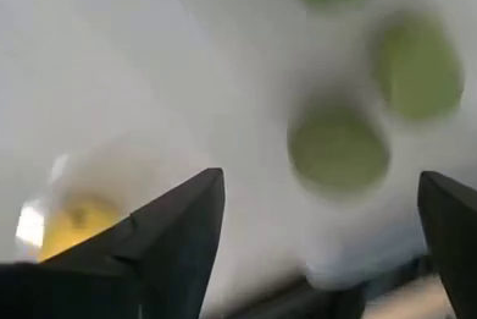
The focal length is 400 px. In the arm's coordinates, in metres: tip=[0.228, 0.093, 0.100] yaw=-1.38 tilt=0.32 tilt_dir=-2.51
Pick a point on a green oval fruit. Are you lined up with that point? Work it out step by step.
Green oval fruit: at (339, 154)
Going straight down, the gripper lands at: (280, 20)
Offset right in the image: about 0.026 m
Offset up in the image: about -0.057 m
Image right, in the arm's axes = (cos(yaw), sin(yaw)) = (cos(-1.38), sin(-1.38)) = (0.190, -0.982)
Image up, in the arm's axes = (-sin(yaw), cos(yaw)) = (0.982, 0.190)
Move = offset right * image right + offset up * image up = 0.026 * (0.190, -0.982) + (-0.057) * (0.982, 0.190) = (-0.051, -0.036) m
New position = tip + move = (0.228, 0.093) + (-0.051, -0.036) = (0.177, 0.057) m
Distance to move = sqrt((-0.051)^2 + (-0.036)^2) = 0.062 m
Lined up (within 0.02 m)? 0.062 >= 0.02, so no
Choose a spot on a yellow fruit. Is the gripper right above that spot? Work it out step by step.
Yellow fruit: at (87, 215)
Going straight down, the gripper lands at: (280, 20)
Offset right in the image: about -0.122 m
Offset up in the image: about -0.115 m
Image right, in the arm's axes = (cos(yaw), sin(yaw)) = (cos(-1.38), sin(-1.38)) = (0.190, -0.982)
Image up, in the arm's axes = (-sin(yaw), cos(yaw)) = (0.982, 0.190)
Move = offset right * image right + offset up * image up = -0.122 * (0.190, -0.982) + (-0.115) * (0.982, 0.190) = (-0.136, 0.098) m
New position = tip + move = (0.228, 0.093) + (-0.136, 0.098) = (0.092, 0.191) m
Distance to move = sqrt((-0.136)^2 + 0.098^2) = 0.168 m
Lined up (within 0.02 m)? 0.168 >= 0.02, so no
